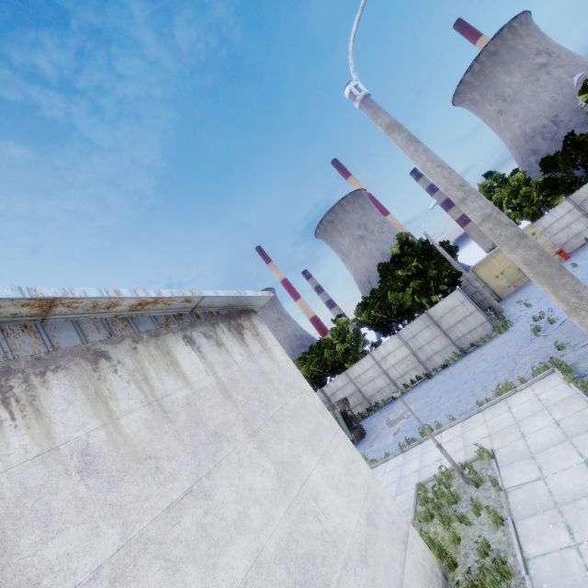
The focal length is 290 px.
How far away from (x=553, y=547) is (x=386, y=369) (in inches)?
706

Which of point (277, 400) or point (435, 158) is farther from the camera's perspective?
point (277, 400)

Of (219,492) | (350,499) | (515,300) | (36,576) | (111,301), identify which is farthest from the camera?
(515,300)

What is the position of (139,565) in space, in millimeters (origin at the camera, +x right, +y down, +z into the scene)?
(-1771, 3106, 3363)

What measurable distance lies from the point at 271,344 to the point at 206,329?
2056 millimetres

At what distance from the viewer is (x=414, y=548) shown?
6.66 m

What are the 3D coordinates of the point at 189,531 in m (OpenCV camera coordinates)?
(-1.39, 3.16, 3.92)

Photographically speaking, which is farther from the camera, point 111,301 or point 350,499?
point 350,499

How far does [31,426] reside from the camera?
11.5 feet

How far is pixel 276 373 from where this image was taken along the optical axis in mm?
7414

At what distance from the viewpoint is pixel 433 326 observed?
2197 centimetres

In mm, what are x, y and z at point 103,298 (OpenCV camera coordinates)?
(-3052, 66, 4707)

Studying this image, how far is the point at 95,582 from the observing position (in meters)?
3.05

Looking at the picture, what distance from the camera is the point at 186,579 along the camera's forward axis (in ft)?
11.7

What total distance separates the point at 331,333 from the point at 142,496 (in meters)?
24.8

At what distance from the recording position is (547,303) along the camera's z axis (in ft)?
59.3

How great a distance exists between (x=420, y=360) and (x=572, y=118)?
89416 millimetres

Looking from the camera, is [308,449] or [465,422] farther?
[465,422]

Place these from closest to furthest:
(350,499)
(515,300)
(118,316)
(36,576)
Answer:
(36,576) → (118,316) → (350,499) → (515,300)

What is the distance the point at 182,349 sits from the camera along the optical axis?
586 cm

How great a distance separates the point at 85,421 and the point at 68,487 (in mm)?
781

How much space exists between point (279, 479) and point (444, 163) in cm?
609

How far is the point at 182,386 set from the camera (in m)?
5.30
